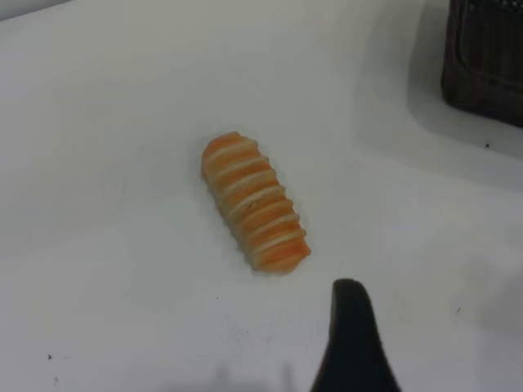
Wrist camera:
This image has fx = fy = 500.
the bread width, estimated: 2.6 in
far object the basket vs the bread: the basket
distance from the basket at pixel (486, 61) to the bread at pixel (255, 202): 12.1 in
